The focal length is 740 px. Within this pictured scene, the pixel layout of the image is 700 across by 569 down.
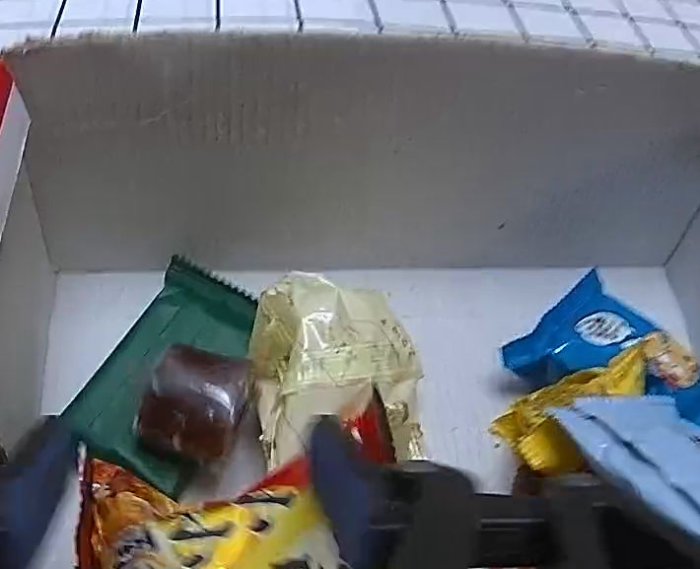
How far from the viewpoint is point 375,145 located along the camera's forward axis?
25.0cm

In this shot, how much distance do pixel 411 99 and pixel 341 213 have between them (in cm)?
5.4

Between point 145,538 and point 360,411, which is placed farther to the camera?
point 360,411

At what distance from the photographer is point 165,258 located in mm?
277

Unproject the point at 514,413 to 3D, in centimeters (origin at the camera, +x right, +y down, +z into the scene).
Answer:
(5.6, 4.3, 24.1)

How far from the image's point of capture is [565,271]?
0.32 meters

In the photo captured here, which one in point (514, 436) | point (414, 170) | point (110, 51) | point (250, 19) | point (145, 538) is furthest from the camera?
point (250, 19)

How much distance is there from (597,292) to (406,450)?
0.333 feet

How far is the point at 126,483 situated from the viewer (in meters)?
0.19

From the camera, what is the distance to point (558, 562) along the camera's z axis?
0.269 feet

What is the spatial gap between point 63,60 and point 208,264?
0.341 feet

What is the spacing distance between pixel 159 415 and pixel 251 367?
0.03 meters

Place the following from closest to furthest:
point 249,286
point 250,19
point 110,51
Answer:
point 110,51 < point 249,286 < point 250,19

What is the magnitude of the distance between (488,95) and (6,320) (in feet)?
0.56

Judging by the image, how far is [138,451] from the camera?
0.744 ft

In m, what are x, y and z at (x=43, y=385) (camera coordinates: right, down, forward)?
(-0.108, 0.037, 0.247)

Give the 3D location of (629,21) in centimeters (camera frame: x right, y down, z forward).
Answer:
(20.0, -17.5, 46.2)

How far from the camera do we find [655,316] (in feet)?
1.01

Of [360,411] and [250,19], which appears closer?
[360,411]

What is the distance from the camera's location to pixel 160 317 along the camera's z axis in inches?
10.20

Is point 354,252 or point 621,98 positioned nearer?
point 621,98

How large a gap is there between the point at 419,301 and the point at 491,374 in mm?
41

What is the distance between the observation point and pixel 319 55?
220mm
